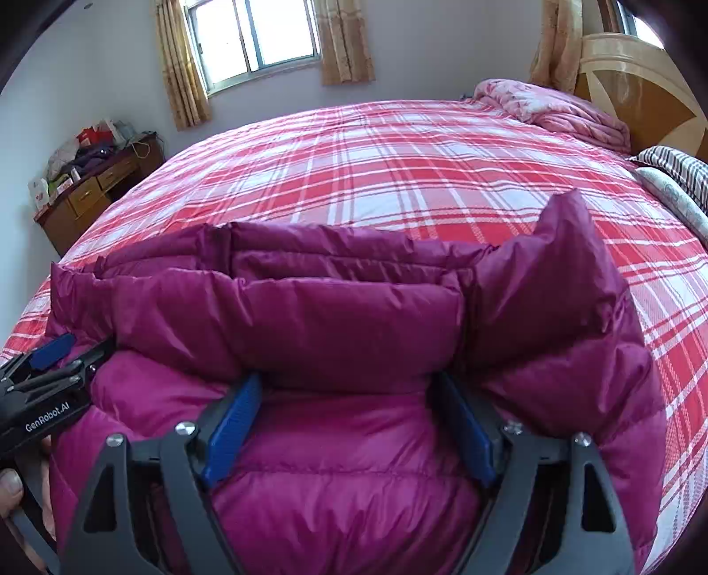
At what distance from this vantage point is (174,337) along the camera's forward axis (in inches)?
4.32

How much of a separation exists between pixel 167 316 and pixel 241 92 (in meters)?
2.163

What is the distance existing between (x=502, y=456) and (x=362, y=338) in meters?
0.065

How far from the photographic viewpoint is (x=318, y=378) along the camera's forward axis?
10.7 centimetres

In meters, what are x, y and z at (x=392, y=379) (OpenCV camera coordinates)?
(0.019, 0.032, 0.105)

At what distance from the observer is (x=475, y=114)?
0.589 metres

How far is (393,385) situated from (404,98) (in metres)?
2.099

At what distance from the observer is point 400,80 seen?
1.417 meters

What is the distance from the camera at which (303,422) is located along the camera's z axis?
10.1 cm

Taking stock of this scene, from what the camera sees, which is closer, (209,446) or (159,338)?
(209,446)

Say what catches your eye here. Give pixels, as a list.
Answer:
- wooden headboard [641,89]
- crumpled pink quilt [552,110]
- striped pillow [677,173]

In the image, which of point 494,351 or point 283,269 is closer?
point 494,351

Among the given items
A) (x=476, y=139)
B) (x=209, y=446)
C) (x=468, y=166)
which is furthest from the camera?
(x=476, y=139)

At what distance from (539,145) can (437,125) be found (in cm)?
23.8

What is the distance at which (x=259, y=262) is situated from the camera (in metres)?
0.133

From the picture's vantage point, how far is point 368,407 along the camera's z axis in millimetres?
103

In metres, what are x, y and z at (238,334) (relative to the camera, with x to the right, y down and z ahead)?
(-0.044, 0.013, 0.106)

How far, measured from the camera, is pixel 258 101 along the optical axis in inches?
60.03
